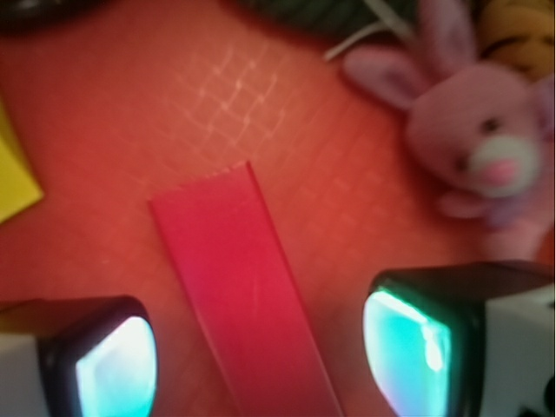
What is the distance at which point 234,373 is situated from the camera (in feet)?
0.263

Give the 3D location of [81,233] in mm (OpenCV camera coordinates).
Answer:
(-57, 6, 86)

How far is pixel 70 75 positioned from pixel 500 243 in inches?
5.71

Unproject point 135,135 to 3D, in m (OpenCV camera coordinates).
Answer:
(-0.040, -0.024, 0.087)

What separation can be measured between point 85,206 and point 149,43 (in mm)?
55

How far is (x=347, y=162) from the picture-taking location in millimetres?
94

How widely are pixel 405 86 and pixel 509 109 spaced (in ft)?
0.092

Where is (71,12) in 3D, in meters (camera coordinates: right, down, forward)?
(-0.063, -0.065, 0.084)

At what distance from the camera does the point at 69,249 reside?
0.086 metres

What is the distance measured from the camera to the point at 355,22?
0.084 meters

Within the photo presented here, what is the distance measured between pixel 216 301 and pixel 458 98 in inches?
3.38

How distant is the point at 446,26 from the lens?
2.80 inches

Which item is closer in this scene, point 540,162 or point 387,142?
point 540,162

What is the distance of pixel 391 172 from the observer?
3.74 inches

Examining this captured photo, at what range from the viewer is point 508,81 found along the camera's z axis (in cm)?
6.8

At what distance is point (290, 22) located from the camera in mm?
87

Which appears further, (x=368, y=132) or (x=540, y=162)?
(x=368, y=132)

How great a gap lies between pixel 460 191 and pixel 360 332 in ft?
0.182

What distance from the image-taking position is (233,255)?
79 millimetres

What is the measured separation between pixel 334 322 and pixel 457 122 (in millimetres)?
71
